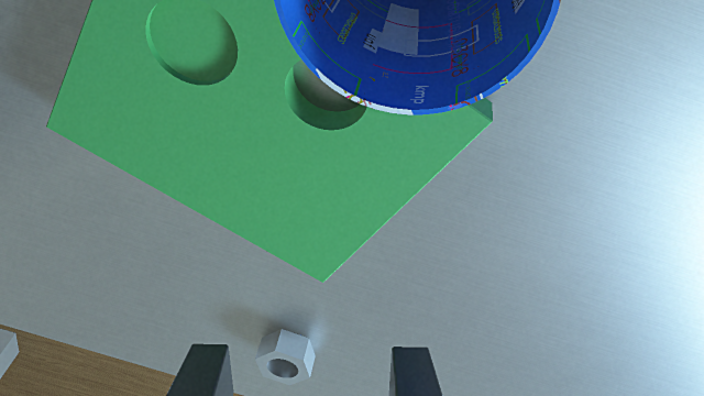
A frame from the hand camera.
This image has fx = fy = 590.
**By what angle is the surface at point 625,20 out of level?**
0 degrees

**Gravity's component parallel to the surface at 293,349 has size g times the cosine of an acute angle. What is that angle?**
1 degree

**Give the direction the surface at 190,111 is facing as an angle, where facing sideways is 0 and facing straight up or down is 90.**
90 degrees

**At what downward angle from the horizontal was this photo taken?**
49 degrees

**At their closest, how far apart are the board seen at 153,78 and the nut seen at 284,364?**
0.057 m

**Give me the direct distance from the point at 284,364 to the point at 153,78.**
0.171 m

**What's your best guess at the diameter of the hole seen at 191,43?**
0.030 m

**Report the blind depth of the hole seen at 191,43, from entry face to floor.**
0.003 m

